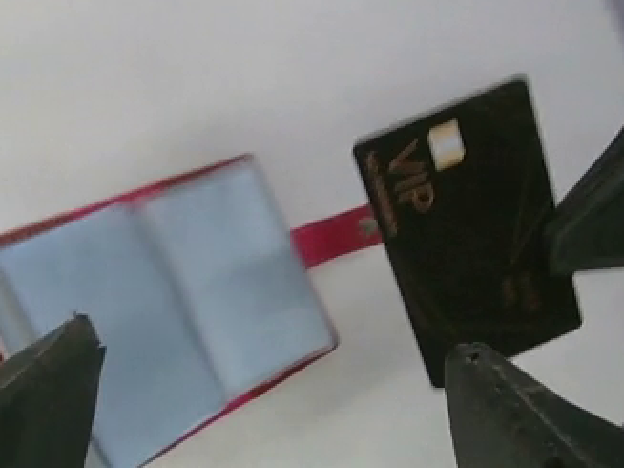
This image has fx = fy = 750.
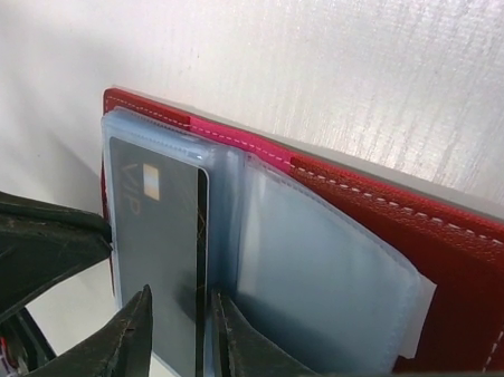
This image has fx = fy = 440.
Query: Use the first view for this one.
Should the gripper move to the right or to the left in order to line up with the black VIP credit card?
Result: right
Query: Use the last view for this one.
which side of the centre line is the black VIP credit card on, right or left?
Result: left
